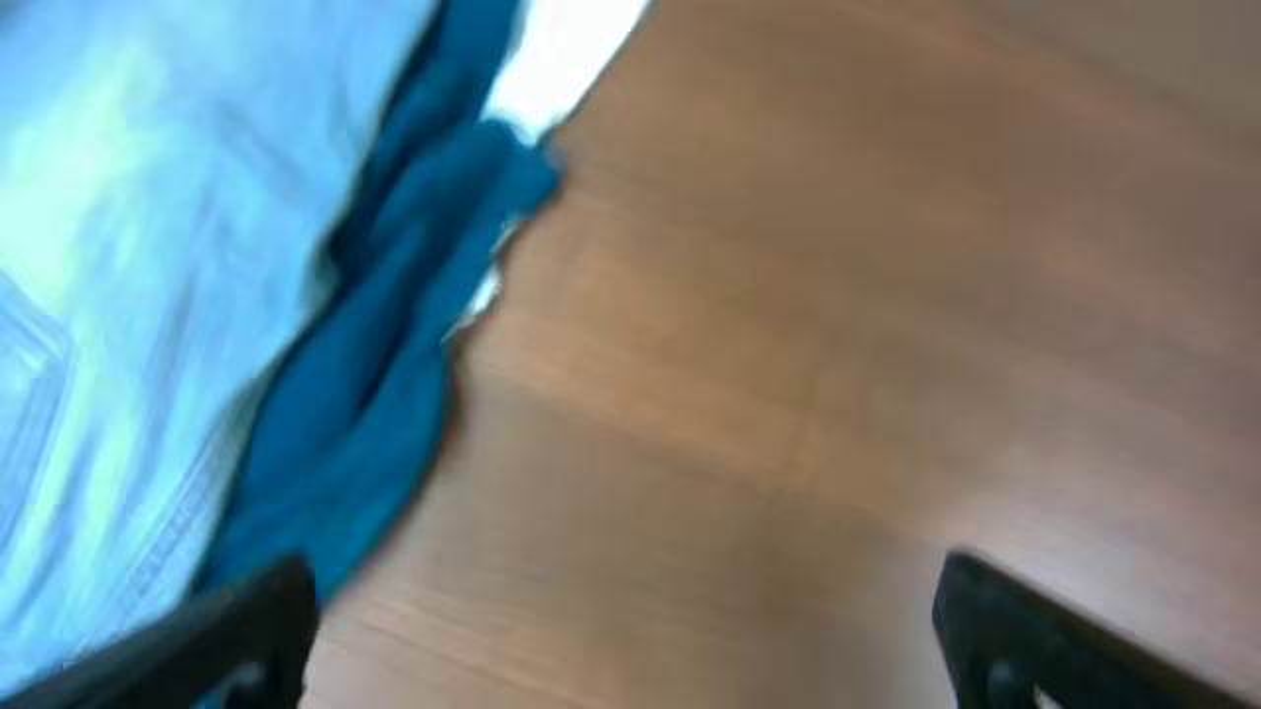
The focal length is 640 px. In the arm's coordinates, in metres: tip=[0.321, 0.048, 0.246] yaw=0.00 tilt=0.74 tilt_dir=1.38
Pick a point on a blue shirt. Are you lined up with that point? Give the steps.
Blue shirt: pixel (375, 412)
Going straight down, the gripper lands at: (544, 546)
Offset right in the image ≈ -0.087 m
Offset up in the image ≈ 0.063 m
Image right, in the arm's axes = (cos(yaw), sin(yaw)) = (cos(0.00), sin(0.00)) = (1.000, 0.000)
Image up, in the arm's axes = (-sin(yaw), cos(yaw)) = (0.000, 1.000)
Move = offset right * image right + offset up * image up = -0.087 * (1.000, 0.000) + 0.063 * (0.000, 1.000) = (-0.087, 0.063) m
Goal = tip + move = (0.321, 0.048) + (-0.087, 0.063) = (0.234, 0.111) m
Distance to move = sqrt((-0.087)^2 + 0.063^2) = 0.107 m
Lined up (within 0.02 m)? 0.107 >= 0.02, so no
